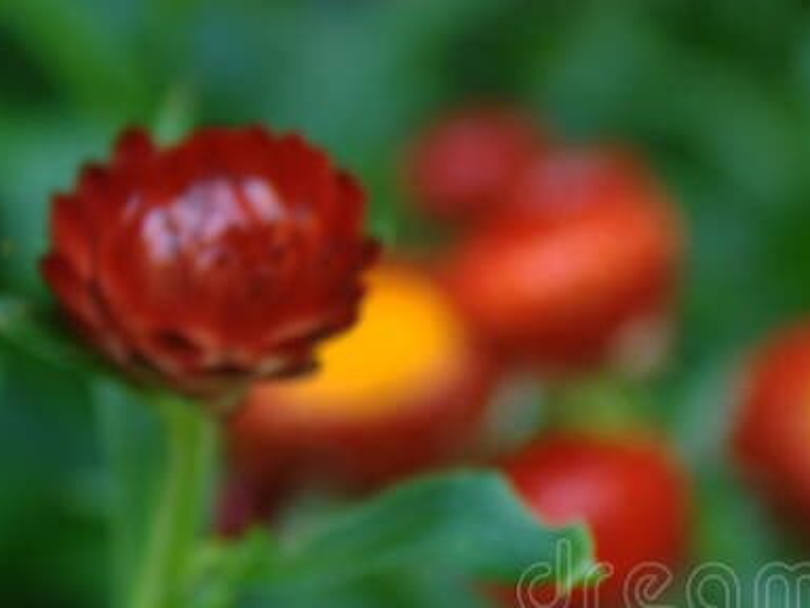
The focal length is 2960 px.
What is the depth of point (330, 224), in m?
0.242
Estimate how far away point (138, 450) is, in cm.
28.3
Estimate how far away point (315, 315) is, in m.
0.242
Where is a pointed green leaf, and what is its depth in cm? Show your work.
Pixel: (431, 537)
Endpoints: (279, 545), (583, 533)
Apparent span = √((583 − 279)² + (545 − 533)²) = 304 px
True span ≈ 2.5 cm
Distance = focal length × true span ÷ apparent span = 2960 × 2.5 ÷ 304 = 24.3 cm
